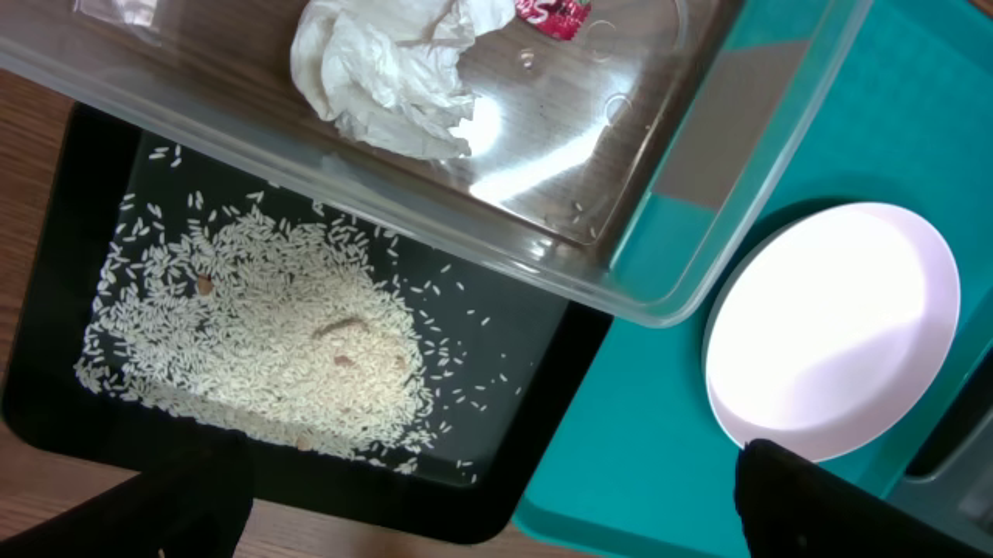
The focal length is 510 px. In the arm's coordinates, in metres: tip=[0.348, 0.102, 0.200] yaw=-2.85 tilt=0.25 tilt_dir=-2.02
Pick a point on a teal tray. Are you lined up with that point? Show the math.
Teal tray: pixel (632, 482)
Where the gripper would land: (436, 244)
Gap right in the picture ≈ 0.138 m
Gap up in the picture ≈ -0.180 m
Picture right, in the arm's axes = (cos(yaw), sin(yaw)) = (cos(-2.85), sin(-2.85)) = (-0.958, -0.287)
Picture up, in the arm's axes = (-sin(yaw), cos(yaw)) = (0.287, -0.958)
Move = gap right × picture right + gap up × picture up = 0.138 × (-0.958, -0.287) + (-0.180) × (0.287, -0.958) = (-0.184, 0.133) m
Goal = tip + move = (0.348, 0.102) + (-0.184, 0.133) = (0.164, 0.235) m
Distance to move = √((-0.184)² + 0.133²) = 0.227 m
Lined up (within 0.02 m)? 0.227 ≥ 0.02, so no
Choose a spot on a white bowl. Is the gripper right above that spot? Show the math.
White bowl: pixel (829, 335)
Where the gripper would land: (436, 244)
Gap right in the picture ≈ 0.273 m
Gap up in the picture ≈ -0.071 m
Picture right, in the arm's axes = (cos(yaw), sin(yaw)) = (cos(-2.85), sin(-2.85)) = (-0.958, -0.287)
Picture up, in the arm's axes = (-sin(yaw), cos(yaw)) = (0.287, -0.958)
Move = gap right × picture right + gap up × picture up = 0.273 × (-0.958, -0.287) + (-0.071) × (0.287, -0.958) = (-0.282, -0.010) m
Goal = tip + move = (0.348, 0.102) + (-0.282, -0.010) = (0.066, 0.092) m
Distance to move = √((-0.282)² + (-0.010)²) = 0.282 m
Lined up (within 0.02 m)? 0.282 ≥ 0.02, so no
